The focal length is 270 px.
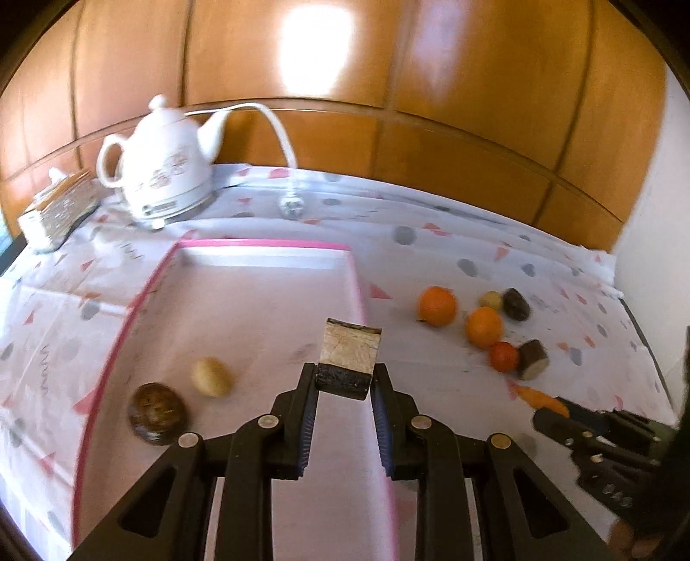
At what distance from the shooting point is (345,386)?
103mm

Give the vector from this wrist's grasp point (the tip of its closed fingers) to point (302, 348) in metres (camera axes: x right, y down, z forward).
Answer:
(-0.031, 0.003, 0.070)

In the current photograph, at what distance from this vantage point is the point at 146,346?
0.575 ft

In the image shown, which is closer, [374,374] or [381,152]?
[374,374]

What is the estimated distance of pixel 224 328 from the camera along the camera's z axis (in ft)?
0.667

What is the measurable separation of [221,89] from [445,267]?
476 millimetres

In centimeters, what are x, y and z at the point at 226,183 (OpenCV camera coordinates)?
(-20.5, -20.8, 40.4)

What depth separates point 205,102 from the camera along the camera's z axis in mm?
330

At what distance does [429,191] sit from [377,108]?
187mm

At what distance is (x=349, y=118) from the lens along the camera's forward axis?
0.371 metres

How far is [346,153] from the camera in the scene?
0.417 metres

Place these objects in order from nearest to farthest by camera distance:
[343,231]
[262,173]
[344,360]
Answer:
1. [344,360]
2. [343,231]
3. [262,173]

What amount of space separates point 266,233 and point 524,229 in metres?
0.513

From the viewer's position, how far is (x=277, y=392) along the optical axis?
0.171 meters

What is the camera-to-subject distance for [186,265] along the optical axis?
0.250 meters

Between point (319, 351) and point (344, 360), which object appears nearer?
point (344, 360)

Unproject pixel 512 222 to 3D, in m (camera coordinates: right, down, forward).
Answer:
(0.359, -0.166, 0.457)

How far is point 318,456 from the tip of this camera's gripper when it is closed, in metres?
0.065

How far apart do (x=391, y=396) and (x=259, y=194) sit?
40.0 centimetres

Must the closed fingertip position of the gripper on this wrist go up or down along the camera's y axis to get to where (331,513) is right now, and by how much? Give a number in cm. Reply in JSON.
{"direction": "down", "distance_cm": 8.9}

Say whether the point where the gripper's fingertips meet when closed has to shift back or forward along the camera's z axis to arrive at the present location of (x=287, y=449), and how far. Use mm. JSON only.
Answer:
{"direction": "back", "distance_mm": 62}

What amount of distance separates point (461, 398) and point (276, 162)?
460 mm

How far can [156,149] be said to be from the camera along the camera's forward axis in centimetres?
24.3

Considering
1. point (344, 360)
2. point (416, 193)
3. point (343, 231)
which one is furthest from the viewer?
point (416, 193)

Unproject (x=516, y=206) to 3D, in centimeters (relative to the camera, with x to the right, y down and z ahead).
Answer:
(37.2, -20.1, 45.1)

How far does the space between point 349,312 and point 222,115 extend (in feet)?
1.092

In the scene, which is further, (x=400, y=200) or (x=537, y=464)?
(x=400, y=200)
